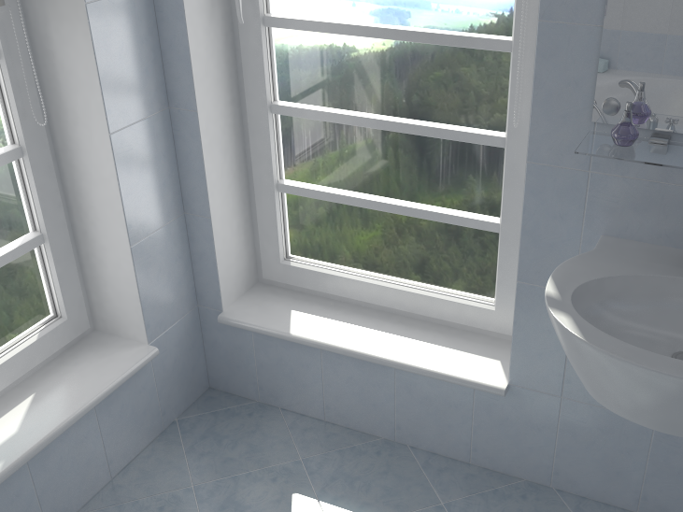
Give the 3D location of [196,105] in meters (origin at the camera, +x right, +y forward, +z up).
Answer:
(-0.41, 2.40, 0.42)

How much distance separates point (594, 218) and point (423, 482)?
972 millimetres

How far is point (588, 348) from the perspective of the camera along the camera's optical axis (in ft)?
5.20

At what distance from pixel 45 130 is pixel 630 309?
1.59 metres

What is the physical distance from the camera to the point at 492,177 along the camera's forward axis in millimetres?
2288

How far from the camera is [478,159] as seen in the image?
2285mm

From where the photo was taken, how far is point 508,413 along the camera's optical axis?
2.35 meters

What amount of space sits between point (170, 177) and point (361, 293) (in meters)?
0.69

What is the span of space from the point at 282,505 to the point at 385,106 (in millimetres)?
1180

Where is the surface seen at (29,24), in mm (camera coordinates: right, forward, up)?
(-796, 2208, 590)

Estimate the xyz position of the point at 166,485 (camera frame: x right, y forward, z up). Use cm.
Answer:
(-52, 248, -69)

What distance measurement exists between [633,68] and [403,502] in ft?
4.42

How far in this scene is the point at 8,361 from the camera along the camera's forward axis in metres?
2.33

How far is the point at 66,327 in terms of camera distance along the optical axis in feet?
8.22

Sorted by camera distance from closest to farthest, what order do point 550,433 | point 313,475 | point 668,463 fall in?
point 668,463 < point 550,433 < point 313,475

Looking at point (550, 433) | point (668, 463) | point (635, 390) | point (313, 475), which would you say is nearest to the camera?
point (635, 390)

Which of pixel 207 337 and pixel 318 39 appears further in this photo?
pixel 207 337

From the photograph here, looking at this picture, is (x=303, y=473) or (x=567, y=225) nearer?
(x=567, y=225)

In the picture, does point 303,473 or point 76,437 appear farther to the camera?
point 303,473

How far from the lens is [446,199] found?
239 centimetres

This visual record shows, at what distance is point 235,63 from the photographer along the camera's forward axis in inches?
99.4

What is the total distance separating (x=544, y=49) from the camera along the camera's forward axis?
6.11 feet

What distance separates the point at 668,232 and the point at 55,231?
1.65 m
